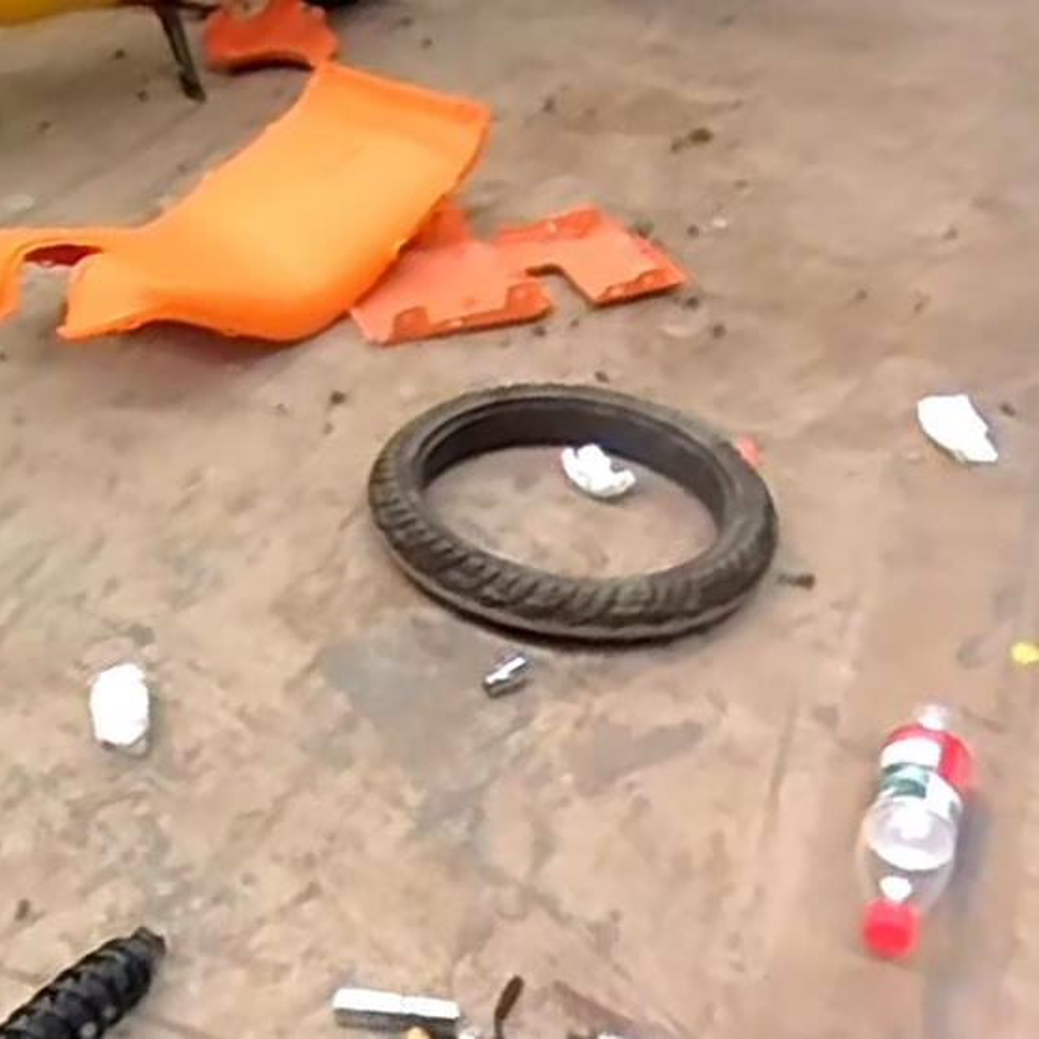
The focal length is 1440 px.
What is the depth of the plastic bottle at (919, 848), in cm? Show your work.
Opposite edges: (932, 706), (886, 958)
True size ≈ 18.5 cm
Size in pixels = √((932 - 886)² + (958 - 706)²) = 256 px
Depth = focal length · true size / size in pixels = 1440 · 18.5 / 256 = 104.1 cm
